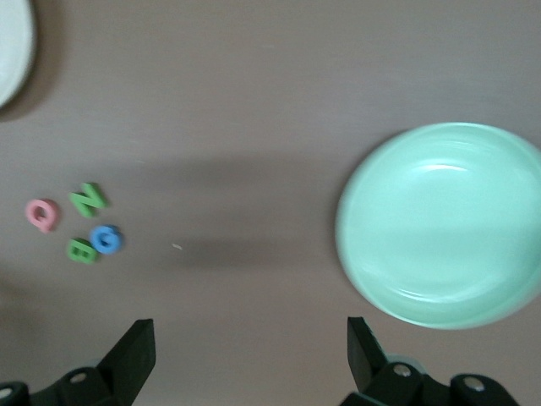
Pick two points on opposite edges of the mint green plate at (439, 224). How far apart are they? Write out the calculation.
Actual span ≈ 20.0 cm
Opposite edges: (437, 123), (437, 328)
Span in pixels = 328 - 123 = 205 px
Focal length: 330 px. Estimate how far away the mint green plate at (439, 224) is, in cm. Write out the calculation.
Depth = focal length × actual span / span in pixels = 330 × 20.0 / 205 = 32.2 cm
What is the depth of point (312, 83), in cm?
31.7
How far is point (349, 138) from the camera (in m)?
0.32
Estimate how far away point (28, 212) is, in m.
0.37
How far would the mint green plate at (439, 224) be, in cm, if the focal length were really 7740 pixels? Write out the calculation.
Depth = focal length × actual span / span in pixels = 7740 × 20.0 / 205 = 755.1 cm
